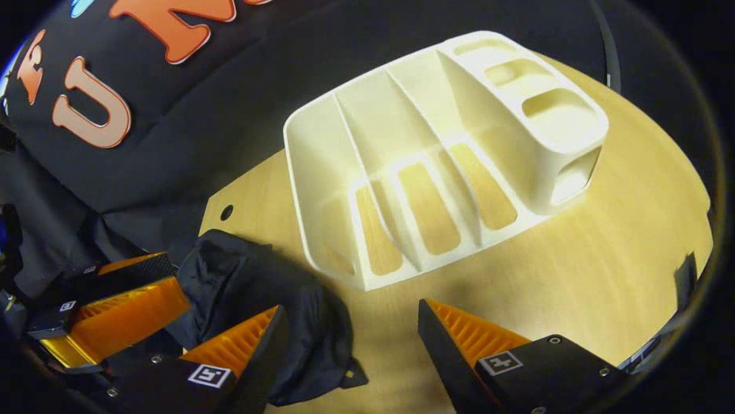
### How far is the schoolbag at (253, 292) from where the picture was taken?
327 millimetres.

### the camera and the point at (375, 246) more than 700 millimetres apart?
Nope.

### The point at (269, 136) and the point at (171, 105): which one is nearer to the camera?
The point at (171, 105).

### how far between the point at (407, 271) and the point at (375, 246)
65 millimetres.

